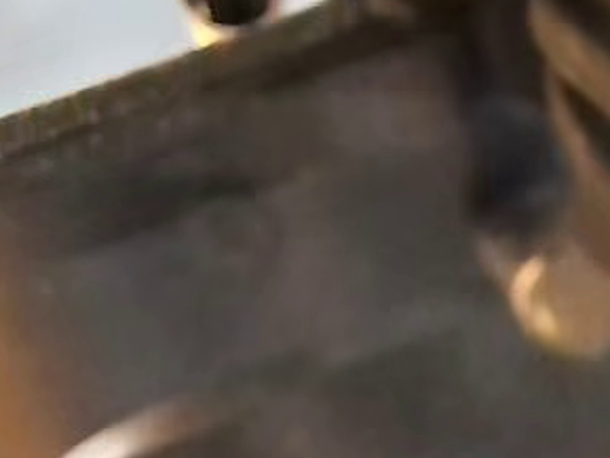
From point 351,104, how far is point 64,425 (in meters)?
0.06

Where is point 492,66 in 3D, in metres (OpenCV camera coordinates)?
(0.022, -0.019, 0.073)

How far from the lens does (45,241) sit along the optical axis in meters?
0.09

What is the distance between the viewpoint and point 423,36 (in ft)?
0.24

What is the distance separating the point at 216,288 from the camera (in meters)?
0.09

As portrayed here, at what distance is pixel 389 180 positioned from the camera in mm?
78

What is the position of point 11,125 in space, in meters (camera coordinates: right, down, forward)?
(-0.034, -0.012, 0.085)

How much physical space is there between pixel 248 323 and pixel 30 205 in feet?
0.10

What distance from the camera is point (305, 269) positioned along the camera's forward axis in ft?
0.27

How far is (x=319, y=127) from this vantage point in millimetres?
78

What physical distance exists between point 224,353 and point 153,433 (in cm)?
1.7

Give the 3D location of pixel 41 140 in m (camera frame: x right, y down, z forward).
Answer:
(-0.031, -0.010, 0.085)

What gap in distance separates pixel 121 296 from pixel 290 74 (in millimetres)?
37

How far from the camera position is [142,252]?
0.09m

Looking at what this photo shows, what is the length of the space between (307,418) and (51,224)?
0.04 metres

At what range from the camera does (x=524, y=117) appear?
7.2cm

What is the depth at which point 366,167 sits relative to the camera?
0.258ft
